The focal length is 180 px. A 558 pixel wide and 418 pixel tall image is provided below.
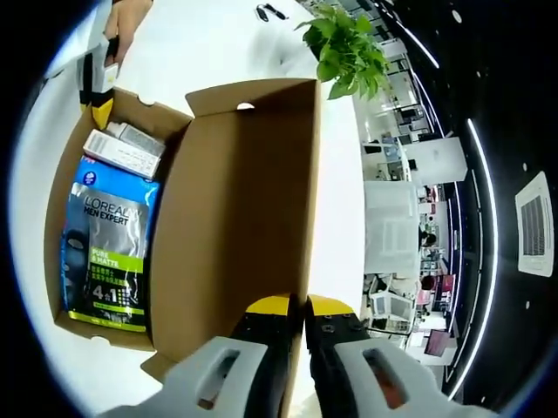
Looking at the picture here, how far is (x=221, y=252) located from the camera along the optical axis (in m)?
0.151

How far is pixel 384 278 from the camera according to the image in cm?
196.3

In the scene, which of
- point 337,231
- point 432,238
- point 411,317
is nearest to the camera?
point 337,231

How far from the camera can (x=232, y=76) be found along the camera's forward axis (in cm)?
33.3

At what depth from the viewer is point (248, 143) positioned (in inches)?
6.97

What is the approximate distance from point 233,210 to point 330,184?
479 mm

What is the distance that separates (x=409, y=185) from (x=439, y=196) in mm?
4585

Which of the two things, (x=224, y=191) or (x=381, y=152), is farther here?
(x=381, y=152)

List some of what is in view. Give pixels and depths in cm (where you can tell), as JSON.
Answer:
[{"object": "sachet", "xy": [105, 257]}, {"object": "lid", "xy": [244, 218], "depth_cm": 15.7}, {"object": "blue pack", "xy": [118, 187]}, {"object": "box", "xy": [61, 209]}, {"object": "plant", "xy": [349, 48]}]

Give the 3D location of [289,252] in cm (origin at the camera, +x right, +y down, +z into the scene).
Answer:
(-0.2, 3.2, 14.6)

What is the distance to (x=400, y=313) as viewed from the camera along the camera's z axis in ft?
5.873

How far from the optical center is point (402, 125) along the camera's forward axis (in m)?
4.413

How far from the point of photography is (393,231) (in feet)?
2.581

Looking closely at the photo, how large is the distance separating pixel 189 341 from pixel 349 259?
621mm

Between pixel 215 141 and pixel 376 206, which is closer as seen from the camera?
pixel 215 141

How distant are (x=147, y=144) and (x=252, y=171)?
180 mm

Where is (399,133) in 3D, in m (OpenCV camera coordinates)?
(3.223, -2.366, 4.474)

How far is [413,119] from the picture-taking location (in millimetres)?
4184
